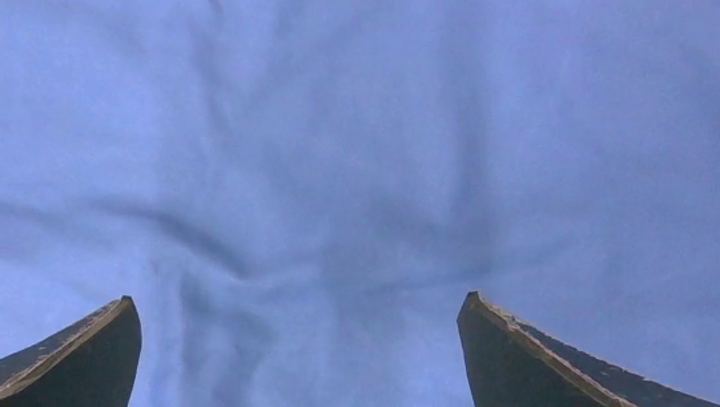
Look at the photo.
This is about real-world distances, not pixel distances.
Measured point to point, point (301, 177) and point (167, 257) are 3 in apart.
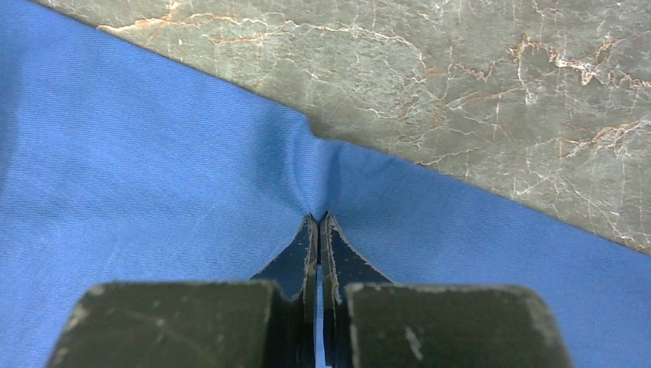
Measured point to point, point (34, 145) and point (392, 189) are 6 in apart.
